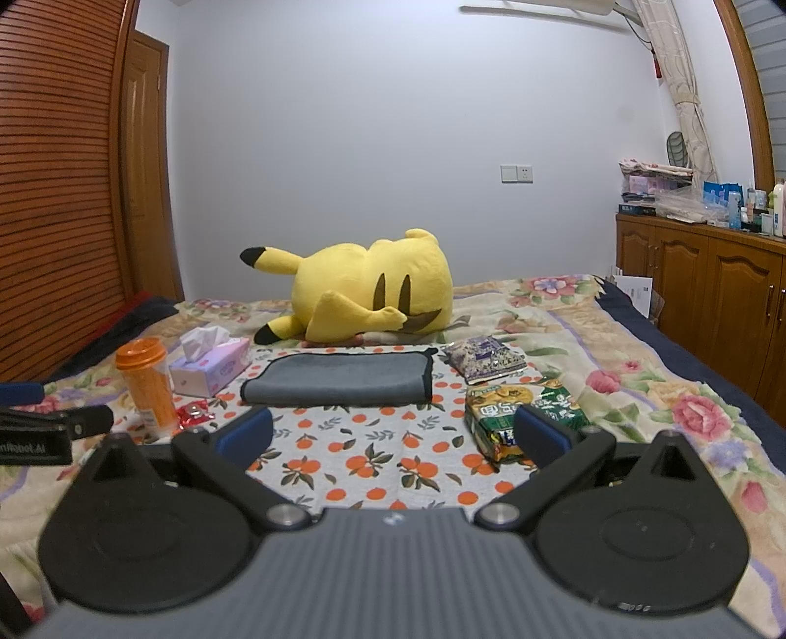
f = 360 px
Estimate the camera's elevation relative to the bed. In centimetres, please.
It's 28.4 cm up.

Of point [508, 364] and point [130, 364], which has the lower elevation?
Point [508, 364] is lower.

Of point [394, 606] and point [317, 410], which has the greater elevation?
It's point [394, 606].

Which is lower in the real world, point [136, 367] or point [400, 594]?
Point [136, 367] is lower.

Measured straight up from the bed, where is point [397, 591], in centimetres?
It's 23.6 cm up.

